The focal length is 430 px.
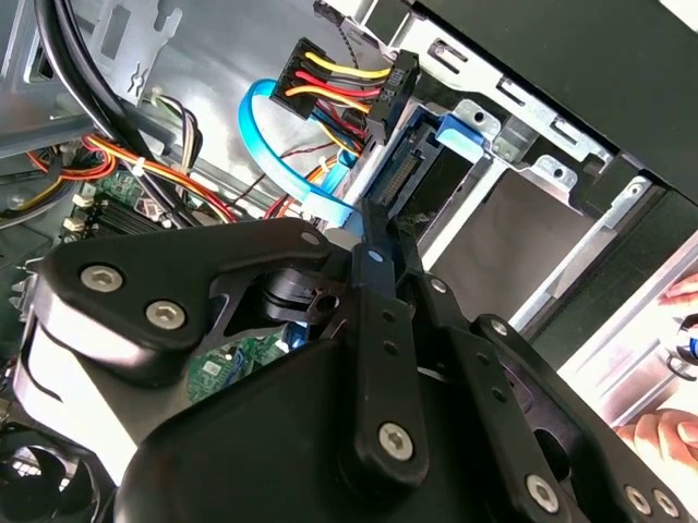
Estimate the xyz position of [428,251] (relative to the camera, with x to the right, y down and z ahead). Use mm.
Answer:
(32, -3, 171)

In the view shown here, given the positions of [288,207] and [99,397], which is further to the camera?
[288,207]

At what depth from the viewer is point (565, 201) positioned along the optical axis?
6.37 inches

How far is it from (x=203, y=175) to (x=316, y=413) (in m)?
0.280

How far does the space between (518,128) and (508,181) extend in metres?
0.134

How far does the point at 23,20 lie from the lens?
17.4 cm

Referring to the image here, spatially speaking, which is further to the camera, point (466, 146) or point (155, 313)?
point (466, 146)

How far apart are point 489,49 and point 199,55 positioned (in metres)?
0.225

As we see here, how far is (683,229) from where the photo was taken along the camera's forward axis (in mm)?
144

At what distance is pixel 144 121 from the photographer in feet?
0.966

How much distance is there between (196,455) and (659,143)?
154 millimetres

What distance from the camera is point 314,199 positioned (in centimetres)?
14.9

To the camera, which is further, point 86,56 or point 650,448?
point 650,448

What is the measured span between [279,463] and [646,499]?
2.61 inches

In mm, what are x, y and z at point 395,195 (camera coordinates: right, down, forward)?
(18, -24, 164)

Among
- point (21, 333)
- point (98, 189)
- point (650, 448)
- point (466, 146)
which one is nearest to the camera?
point (466, 146)

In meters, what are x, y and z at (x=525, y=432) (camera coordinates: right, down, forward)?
(0.031, 0.030, 0.075)

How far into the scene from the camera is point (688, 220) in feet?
0.470

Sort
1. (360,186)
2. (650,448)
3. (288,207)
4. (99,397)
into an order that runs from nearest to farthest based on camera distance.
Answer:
(99,397) < (360,186) < (288,207) < (650,448)

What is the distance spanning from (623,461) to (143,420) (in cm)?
8.8

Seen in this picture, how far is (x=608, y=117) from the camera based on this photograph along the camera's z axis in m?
0.131

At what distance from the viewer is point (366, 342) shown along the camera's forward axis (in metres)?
0.082

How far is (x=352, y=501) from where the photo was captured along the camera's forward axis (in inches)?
2.38
